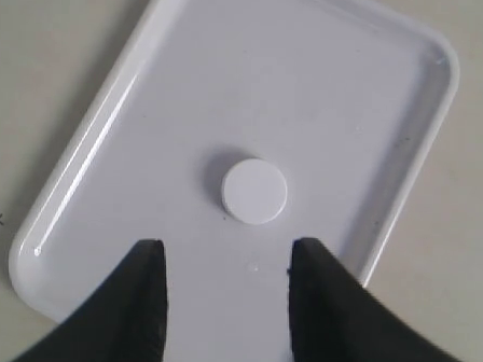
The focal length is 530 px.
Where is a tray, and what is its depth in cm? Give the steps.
Position in the image: (252, 57)
Endpoints: (98, 94), (380, 251)
Apparent size = sqrt((380 - 98)^2 + (251 - 94)^2) = 323 px
True size: about 19.7 cm
Depth = focal length * true size / apparent size = 530 * 19.7 / 323 = 32.3 cm
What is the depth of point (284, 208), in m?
0.328
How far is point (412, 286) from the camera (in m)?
0.320
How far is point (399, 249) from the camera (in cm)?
32.3
